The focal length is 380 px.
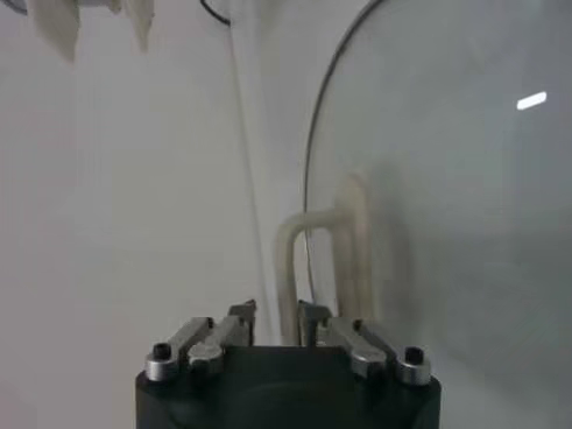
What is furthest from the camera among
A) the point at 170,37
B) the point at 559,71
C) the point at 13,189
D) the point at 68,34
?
the point at 170,37

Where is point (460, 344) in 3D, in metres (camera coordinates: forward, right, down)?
(0.195, 0.087, 0.065)

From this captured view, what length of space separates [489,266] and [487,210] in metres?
0.03

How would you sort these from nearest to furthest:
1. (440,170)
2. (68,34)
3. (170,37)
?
1. (440,170)
2. (68,34)
3. (170,37)

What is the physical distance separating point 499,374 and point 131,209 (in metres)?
0.48

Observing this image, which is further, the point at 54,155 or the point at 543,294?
the point at 54,155

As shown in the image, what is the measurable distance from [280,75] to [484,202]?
272mm

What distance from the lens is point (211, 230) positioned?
55.4 cm

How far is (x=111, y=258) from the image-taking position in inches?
20.30

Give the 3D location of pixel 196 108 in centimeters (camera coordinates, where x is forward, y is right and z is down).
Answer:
(55.5, -13.2, -15.4)

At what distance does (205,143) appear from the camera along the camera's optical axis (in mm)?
557

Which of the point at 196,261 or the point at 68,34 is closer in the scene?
the point at 68,34

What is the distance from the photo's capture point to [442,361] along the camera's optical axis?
0.690 feet

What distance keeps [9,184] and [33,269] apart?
11.8cm

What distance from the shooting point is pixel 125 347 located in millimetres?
515

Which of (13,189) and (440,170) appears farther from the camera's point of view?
(13,189)

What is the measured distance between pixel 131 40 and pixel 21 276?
0.36 meters

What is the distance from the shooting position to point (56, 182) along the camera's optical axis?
0.50 m

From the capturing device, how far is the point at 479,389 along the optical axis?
7.34 inches

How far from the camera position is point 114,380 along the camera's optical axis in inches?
20.07

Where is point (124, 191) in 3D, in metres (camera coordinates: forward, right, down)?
(0.524, -0.228, -0.032)

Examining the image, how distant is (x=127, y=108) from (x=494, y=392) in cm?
52.9

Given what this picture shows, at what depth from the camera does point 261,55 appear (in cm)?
43.0
